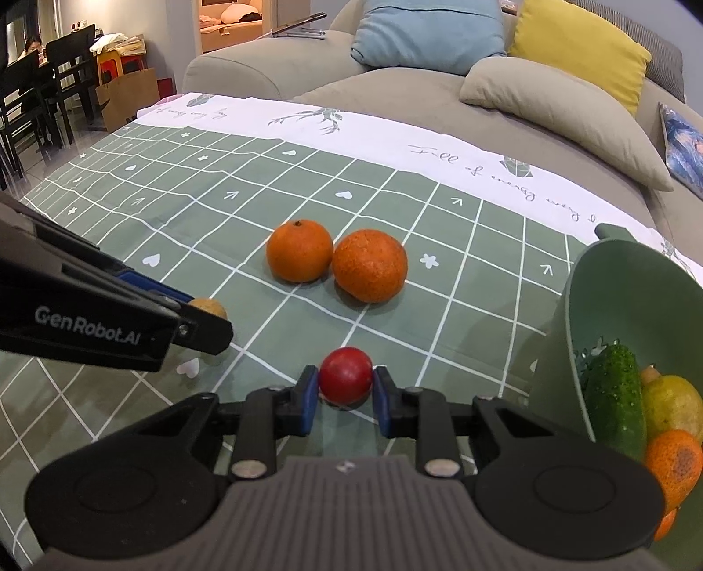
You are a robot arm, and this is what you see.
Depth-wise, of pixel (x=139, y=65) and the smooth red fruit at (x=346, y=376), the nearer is the smooth red fruit at (x=346, y=376).
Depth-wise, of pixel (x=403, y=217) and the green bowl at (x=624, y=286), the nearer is the green bowl at (x=624, y=286).
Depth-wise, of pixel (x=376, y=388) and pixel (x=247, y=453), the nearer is pixel (x=247, y=453).
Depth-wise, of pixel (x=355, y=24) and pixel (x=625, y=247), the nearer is pixel (x=625, y=247).
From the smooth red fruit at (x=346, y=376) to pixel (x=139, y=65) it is 96 inches.
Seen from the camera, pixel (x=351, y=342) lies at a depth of 7 inches.
